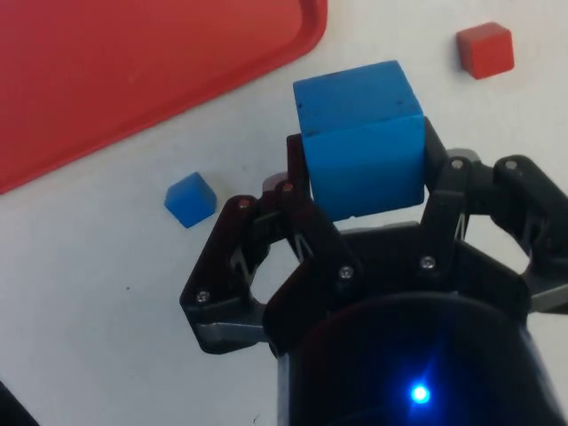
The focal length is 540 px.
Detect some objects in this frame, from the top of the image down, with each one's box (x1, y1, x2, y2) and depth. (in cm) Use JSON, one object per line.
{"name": "red tray", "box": [0, 0, 327, 193], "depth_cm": 40.1}
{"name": "red cube", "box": [457, 22, 515, 79], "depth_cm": 37.4}

